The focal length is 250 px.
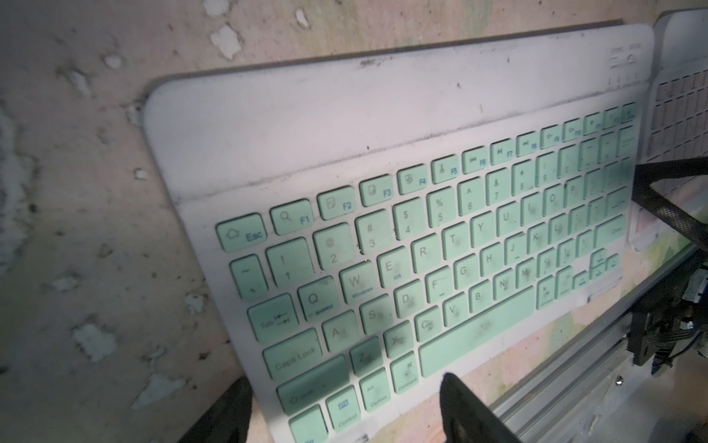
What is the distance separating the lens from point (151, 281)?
75 mm

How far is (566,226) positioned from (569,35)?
91 millimetres

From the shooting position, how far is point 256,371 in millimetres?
90

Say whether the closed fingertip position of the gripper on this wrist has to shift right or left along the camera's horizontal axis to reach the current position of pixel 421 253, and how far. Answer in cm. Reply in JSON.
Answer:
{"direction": "right", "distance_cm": 3.2}

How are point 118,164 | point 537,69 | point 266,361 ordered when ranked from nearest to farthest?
point 118,164
point 266,361
point 537,69

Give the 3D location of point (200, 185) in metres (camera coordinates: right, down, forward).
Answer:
(-0.044, -0.013, 0.074)

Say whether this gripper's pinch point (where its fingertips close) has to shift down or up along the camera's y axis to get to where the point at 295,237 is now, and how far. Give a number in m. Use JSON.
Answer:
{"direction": "up", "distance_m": 0.048}

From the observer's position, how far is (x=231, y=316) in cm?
8.4

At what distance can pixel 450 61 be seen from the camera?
9.8 cm

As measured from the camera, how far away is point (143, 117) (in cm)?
6.6

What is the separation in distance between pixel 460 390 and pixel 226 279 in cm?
8.4

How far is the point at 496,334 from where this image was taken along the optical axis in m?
0.140

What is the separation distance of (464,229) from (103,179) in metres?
0.129

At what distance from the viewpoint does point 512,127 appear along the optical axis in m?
0.115

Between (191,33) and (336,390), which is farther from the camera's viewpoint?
(336,390)

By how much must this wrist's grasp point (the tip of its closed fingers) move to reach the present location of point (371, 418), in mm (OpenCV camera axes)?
(10, 31, 20)

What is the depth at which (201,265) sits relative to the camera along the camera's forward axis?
0.258 ft

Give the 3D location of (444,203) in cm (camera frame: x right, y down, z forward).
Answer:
(4.2, -1.1, 10.8)

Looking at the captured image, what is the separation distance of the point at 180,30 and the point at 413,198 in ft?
0.289

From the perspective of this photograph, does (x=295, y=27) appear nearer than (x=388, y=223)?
Yes

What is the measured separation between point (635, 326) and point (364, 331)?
11.75 inches

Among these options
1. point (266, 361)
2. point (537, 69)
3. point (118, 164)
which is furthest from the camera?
point (537, 69)

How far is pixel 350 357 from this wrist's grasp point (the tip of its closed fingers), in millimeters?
8

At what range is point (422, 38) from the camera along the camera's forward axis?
3.61 inches

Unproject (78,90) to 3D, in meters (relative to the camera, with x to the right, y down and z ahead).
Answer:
(-0.066, -0.032, 0.061)

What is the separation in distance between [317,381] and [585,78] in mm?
191

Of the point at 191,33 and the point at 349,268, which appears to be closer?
the point at 191,33
